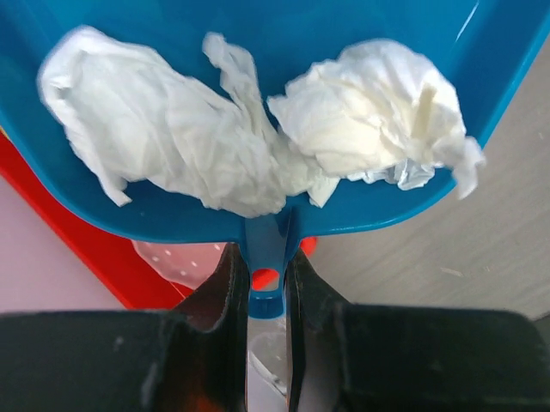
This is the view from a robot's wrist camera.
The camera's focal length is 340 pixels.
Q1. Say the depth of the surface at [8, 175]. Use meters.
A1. Around 0.453 m.

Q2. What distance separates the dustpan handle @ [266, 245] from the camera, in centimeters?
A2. 12.2 cm.

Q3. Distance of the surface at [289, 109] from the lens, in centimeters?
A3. 8.9 cm.

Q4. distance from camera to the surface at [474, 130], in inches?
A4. I'd say 3.4 in.

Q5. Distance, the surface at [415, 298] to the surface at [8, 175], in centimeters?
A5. That's roughly 56.3 cm.

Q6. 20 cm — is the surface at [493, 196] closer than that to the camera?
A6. nope

